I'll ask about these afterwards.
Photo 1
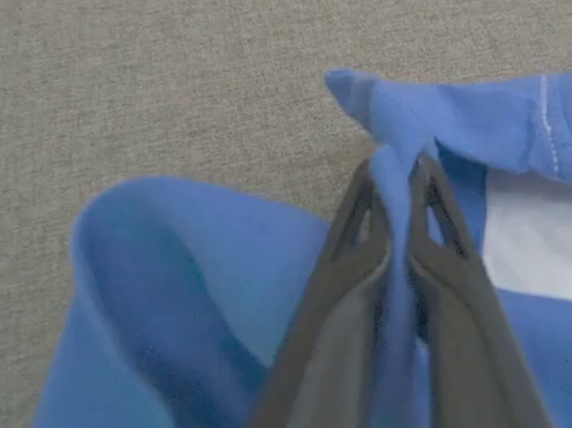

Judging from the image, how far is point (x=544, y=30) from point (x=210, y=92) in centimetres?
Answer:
They're about 11.8 cm apart.
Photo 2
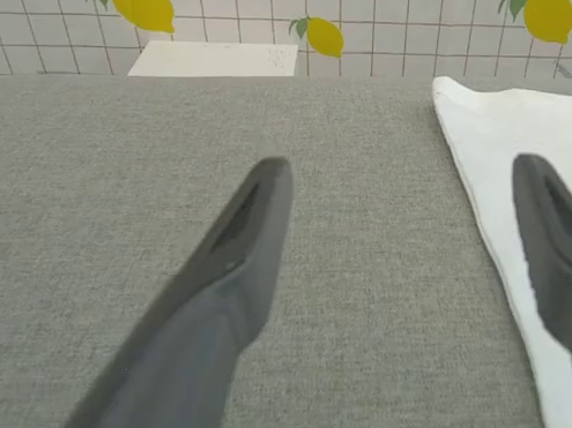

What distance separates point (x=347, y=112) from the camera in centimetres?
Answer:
It's roughly 31.0 cm from the lens.
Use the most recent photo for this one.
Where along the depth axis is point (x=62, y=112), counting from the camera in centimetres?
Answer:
I'd estimate 32.7 cm.
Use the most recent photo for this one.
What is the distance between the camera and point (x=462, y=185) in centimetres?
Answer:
Roughly 25.3 cm from the viewpoint.
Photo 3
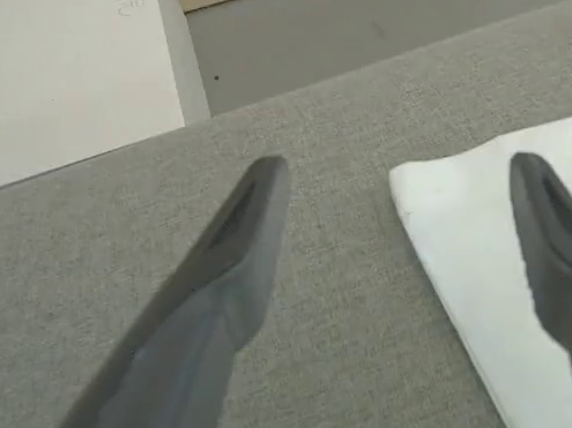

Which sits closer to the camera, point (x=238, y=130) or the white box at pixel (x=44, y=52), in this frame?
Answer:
Point (x=238, y=130), I think.
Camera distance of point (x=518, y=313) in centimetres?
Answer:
Maybe 18.8 cm.
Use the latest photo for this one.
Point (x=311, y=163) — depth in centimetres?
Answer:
I'd estimate 23.8 cm.
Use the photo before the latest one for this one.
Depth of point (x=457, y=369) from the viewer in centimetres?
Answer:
About 18.5 cm from the camera.
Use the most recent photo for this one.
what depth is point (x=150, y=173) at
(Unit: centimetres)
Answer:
25.6 cm, roughly.
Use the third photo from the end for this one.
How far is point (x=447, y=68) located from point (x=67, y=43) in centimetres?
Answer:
I'd say 13.5 cm.
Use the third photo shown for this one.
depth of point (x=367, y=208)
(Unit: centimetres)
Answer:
The depth is 22.1 cm.
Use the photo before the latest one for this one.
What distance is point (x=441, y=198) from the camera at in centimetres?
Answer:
Maybe 24.7 cm.
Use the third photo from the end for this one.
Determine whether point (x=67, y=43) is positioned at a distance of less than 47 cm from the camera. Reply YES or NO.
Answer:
YES
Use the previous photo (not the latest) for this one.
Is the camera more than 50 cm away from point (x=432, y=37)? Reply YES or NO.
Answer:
YES
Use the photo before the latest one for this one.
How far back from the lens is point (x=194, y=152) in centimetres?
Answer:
Roughly 28.6 cm from the viewpoint.
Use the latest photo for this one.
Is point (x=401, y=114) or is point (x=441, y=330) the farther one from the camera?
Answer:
That's point (x=401, y=114).
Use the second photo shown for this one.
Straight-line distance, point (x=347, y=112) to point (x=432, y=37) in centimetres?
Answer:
Somewhere around 57.9 cm.
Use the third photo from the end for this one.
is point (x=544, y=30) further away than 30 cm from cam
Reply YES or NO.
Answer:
NO
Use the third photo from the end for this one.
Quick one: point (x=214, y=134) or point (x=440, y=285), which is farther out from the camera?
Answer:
Point (x=214, y=134) is the farther one.
